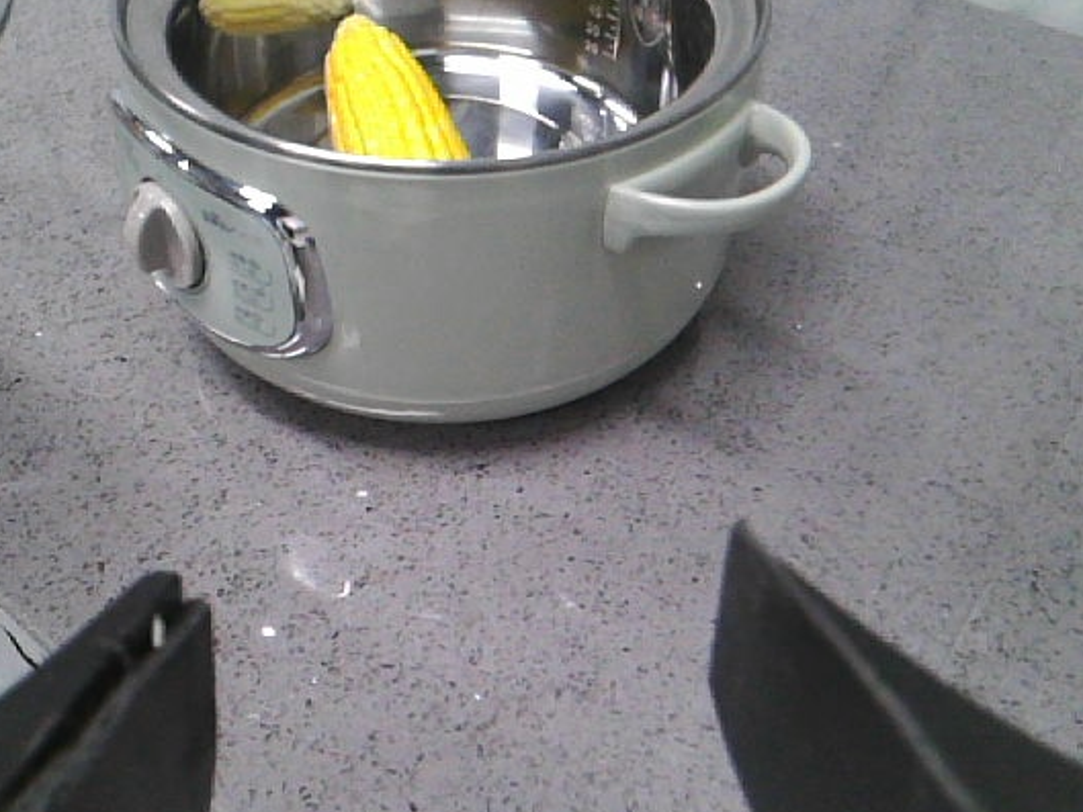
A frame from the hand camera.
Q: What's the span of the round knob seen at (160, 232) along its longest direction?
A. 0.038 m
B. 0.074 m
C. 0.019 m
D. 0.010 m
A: A. 0.038 m
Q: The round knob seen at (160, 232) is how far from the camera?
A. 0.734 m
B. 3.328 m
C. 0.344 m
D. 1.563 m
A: C. 0.344 m
